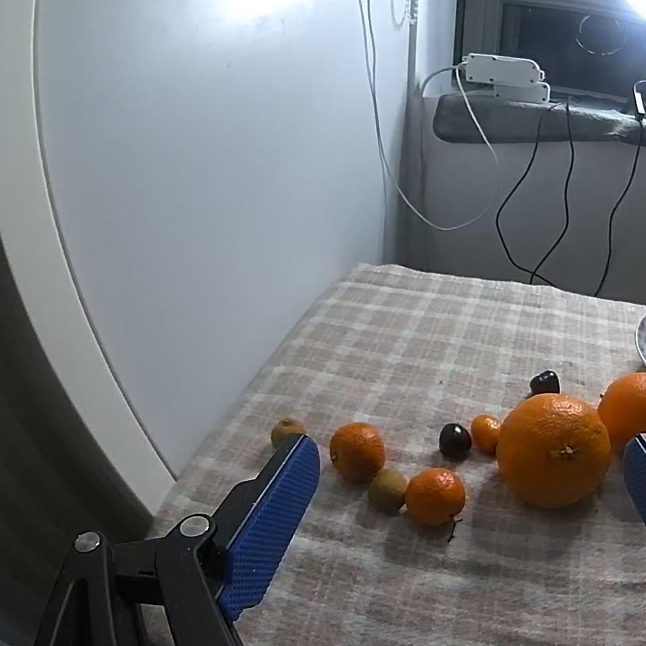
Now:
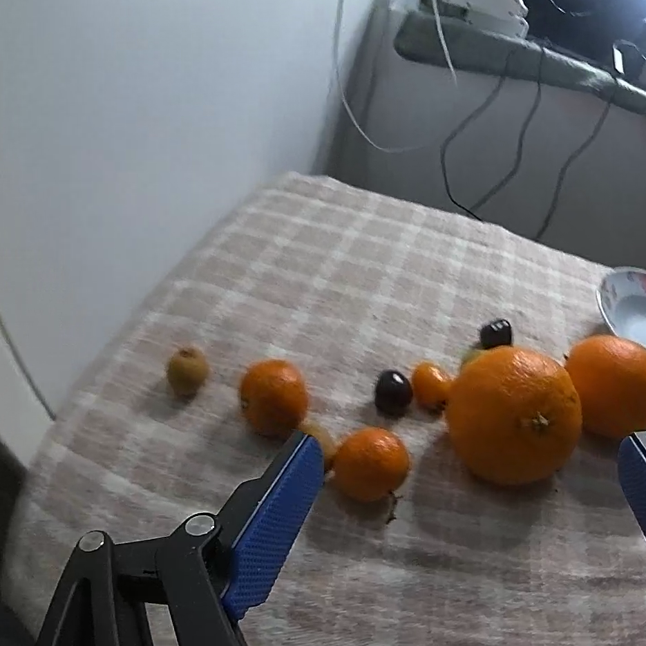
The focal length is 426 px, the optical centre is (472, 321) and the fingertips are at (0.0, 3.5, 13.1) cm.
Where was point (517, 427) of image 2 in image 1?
[548, 458]
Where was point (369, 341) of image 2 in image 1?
[436, 402]
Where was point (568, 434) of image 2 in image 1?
[596, 461]
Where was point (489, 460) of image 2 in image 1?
[531, 488]
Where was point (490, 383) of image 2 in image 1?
[525, 425]
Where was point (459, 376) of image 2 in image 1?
[504, 422]
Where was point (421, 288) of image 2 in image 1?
[481, 353]
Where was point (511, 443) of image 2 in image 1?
[546, 472]
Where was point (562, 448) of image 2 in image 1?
[592, 473]
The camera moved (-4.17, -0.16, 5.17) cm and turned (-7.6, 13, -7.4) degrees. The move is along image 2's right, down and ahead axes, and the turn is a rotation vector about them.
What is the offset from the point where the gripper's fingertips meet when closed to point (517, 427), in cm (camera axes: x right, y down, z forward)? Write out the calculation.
Match in image 1: (548, 458)
Lens distortion: small
With the camera's turn undone = (548, 458) rotated by (7.6, -13, 7.4) degrees = (436, 399)
Parallax in x = 436 - 517 = -81 px
Pixels from centre = 436 - 472 = -36 px
Depth = (focal length * move right - pixels from centre * move ahead) / parallax = (426 * (-4.17) - (-36) * 5.17) / (-81) = (-1776.42 - (-186.12)) / (-81) = -1590.3 / (-81) = 19.6 cm
Right of the camera = (x - centre x) * depth / focal length = (517 - 472) * 19.6 / 426 = 2.1 cm
Down from the camera = (y - centre y) * depth / focal length = (427 - 321) * 19.6 / 426 = 4.9 cm
From the fingertips = (right, down, depth) - fingertips = (2.1, 4.9, 19.6) - (0.0, 3.5, 13.1) = (2.1, 1.4, 6.5) cm
Between the fingers? no
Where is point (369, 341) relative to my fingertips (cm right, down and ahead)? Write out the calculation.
Match in image 1: (436, 402)
Lens distortion: small
With the camera's turn undone = (436, 402) rotated by (7.6, -13, 7.4) degrees = (330, 335)
Parallax in x = 330 - 369 = -39 px
Pixels from centre = 330 - 472 = -142 px
Depth = (focal length * move right - pixels from centre * move ahead) / parallax = (426 * (-4.17) - (-142) * 5.17) / (-39) = (-1776.42 - (-734.14)) / (-39) = -1042.28 / (-39) = 26.7 cm
Right of the camera = (x - centre x) * depth / focal length = (369 - 472) * 26.7 / 426 = -6.5 cm
Down from the camera = (y - centre y) * depth / focal length = (341 - 321) * 26.7 / 426 = 1.3 cm
From the fingertips = (right, down, depth) - fingertips = (-6.5, 1.3, 26.7) - (0.0, 3.5, 13.1) = (-6.5, -2.2, 13.6) cm
Between the fingers? no
